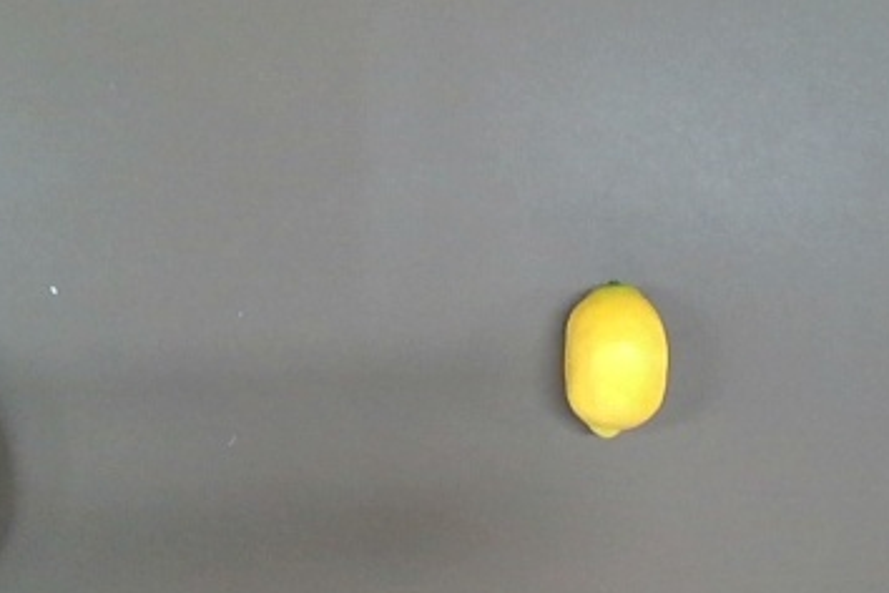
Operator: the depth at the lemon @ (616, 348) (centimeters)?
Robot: 55.0 cm.
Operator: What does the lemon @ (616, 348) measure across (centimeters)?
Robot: 5.8 cm.
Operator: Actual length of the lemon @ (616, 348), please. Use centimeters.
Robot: 8.7 cm.
